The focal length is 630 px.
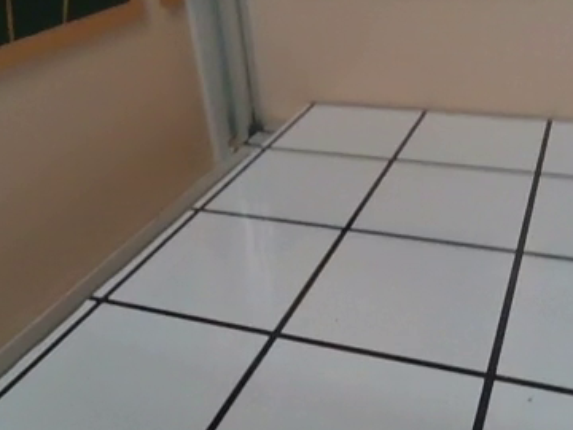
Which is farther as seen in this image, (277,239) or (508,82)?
(508,82)

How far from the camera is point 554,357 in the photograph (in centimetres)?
25.8

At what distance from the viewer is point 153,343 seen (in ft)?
0.974

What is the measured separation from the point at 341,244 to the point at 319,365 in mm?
101

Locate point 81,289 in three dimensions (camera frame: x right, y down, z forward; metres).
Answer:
(-0.110, 0.041, 0.348)

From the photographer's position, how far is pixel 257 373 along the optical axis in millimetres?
271

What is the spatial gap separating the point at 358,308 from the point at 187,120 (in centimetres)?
28.6

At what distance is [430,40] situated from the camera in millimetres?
502

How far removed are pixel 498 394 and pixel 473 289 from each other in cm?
7.4

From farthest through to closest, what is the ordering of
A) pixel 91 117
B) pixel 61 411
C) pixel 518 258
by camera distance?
pixel 91 117, pixel 518 258, pixel 61 411

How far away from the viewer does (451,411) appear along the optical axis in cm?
23.8

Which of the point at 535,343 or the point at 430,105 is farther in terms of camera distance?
the point at 430,105

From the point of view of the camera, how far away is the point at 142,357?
289mm

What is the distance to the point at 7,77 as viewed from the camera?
0.375 metres

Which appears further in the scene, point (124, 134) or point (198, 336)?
point (124, 134)

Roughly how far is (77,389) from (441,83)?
0.370m

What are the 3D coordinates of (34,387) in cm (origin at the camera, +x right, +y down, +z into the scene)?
(-11.1, 7.6, 27.9)

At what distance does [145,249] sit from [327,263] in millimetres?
109

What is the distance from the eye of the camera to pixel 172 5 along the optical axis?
0.511 m

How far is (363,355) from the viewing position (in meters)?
0.273

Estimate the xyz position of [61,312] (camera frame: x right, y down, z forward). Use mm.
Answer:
(-117, 52, 336)

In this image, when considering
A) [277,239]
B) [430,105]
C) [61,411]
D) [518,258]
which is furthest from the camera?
[430,105]

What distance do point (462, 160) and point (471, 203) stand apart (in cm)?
6.5
